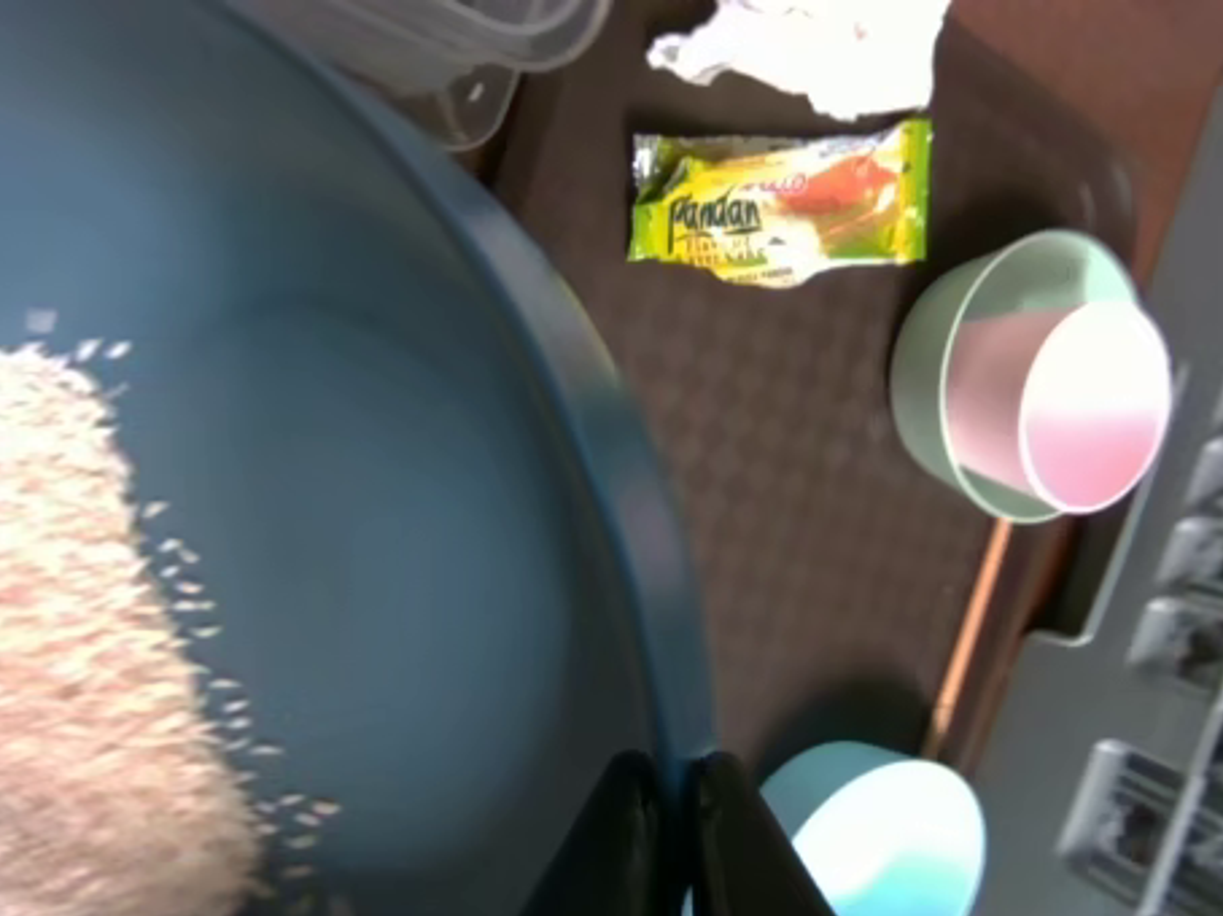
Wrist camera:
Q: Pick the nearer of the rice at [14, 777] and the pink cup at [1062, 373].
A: the rice
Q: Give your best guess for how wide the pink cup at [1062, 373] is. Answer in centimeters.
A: around 8.4 centimeters
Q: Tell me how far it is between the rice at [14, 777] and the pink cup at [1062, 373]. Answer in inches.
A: around 12.4 inches
